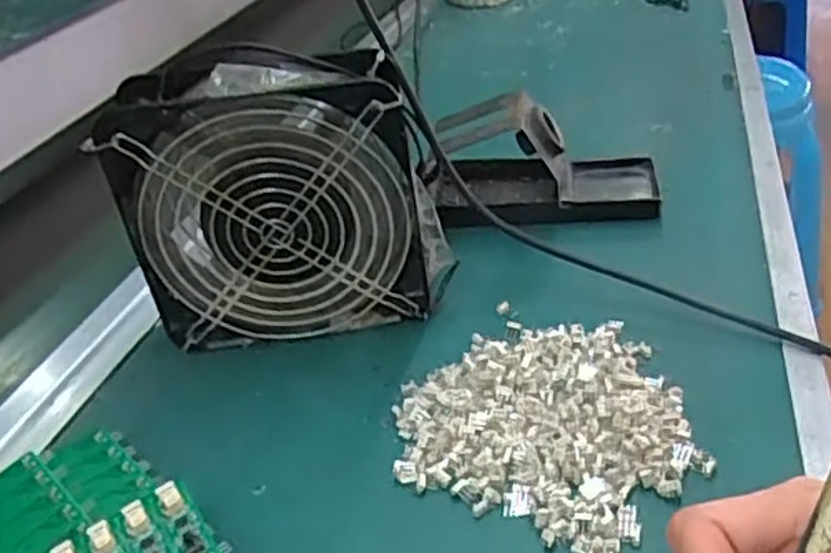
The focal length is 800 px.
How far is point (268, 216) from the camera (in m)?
0.41
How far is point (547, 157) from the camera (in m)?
0.53
